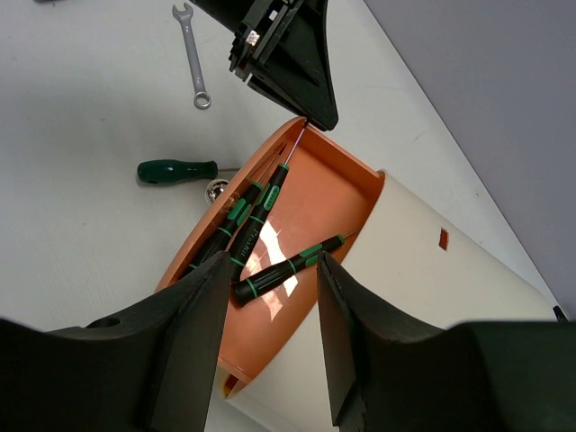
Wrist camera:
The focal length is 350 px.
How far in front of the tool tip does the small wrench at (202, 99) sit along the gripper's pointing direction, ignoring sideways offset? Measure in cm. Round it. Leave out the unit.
37
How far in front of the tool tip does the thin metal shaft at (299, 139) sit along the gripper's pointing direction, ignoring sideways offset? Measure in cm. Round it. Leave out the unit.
15
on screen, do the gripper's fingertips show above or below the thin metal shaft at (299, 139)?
below
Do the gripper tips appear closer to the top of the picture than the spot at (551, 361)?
yep
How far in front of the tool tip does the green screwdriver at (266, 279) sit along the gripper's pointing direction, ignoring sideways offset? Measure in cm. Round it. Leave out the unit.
5
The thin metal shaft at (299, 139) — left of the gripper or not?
nope
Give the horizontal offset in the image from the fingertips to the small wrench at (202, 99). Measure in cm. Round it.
12 left
